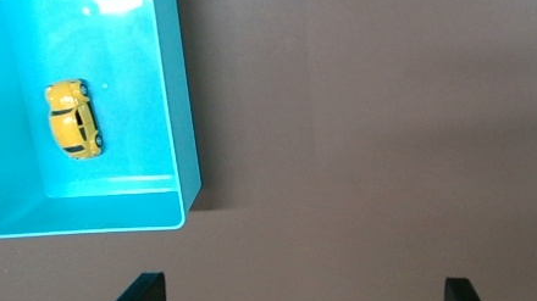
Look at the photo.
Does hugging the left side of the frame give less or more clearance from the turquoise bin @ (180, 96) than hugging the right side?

less

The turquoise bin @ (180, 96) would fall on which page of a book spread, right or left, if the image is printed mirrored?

right

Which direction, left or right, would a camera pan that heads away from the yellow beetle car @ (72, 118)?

right

